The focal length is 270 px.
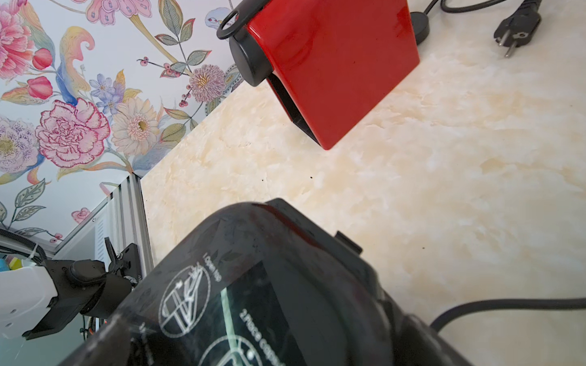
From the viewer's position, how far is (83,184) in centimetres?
61.1

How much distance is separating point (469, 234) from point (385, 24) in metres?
0.25

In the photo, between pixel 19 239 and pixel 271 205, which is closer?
pixel 271 205

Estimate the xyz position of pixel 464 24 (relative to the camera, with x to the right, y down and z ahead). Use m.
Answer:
(0.238, -0.209, 0.410)

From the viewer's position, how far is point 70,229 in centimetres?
65.0

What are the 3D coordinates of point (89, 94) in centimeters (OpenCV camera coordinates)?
(-42.7, -17.2, 52.1)

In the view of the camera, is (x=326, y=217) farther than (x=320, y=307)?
Yes

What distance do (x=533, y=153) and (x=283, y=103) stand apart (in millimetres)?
300

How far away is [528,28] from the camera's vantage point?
33.3 centimetres

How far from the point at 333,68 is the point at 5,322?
0.46 metres

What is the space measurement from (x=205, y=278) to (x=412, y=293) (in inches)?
9.75

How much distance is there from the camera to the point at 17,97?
46.0 cm

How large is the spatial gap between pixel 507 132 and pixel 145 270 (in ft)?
1.79

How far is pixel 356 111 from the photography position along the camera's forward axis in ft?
1.30

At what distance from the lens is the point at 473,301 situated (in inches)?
10.15

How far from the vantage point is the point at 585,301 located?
23.2 cm

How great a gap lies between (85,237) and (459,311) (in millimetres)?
739

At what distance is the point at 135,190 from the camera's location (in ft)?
2.01

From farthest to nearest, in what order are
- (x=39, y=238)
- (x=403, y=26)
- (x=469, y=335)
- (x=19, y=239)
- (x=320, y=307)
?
1. (x=39, y=238)
2. (x=19, y=239)
3. (x=403, y=26)
4. (x=469, y=335)
5. (x=320, y=307)

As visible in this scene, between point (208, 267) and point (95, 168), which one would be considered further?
point (95, 168)

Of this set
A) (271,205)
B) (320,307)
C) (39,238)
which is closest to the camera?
(320,307)

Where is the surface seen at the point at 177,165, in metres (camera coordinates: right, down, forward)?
(-0.258, -0.036, 0.576)

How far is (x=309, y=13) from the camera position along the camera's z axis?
0.30 meters
